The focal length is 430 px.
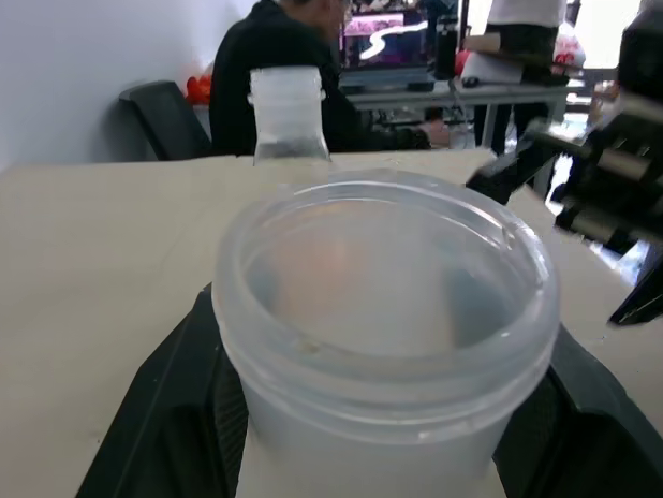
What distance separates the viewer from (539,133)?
18.0cm

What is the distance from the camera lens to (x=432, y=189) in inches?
3.15

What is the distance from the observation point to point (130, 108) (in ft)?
2.962

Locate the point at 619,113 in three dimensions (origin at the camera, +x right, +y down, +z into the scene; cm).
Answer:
(11.1, -5.2, 16.1)

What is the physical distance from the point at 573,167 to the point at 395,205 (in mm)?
131

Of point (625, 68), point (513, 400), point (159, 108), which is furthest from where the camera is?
point (159, 108)

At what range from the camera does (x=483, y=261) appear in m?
0.073

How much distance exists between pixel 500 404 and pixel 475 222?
3.1 centimetres

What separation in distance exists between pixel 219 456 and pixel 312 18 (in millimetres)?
1039

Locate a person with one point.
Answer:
(266, 40)

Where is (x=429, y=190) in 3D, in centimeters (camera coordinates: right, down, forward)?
(1.9, -1.1, 8.0)

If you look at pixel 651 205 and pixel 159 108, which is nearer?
pixel 651 205

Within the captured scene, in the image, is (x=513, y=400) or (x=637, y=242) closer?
(x=513, y=400)

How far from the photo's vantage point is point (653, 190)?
15.9 centimetres

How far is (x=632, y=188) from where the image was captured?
16.3cm

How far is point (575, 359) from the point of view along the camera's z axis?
66 millimetres

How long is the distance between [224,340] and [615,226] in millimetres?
168

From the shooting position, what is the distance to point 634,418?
62 mm
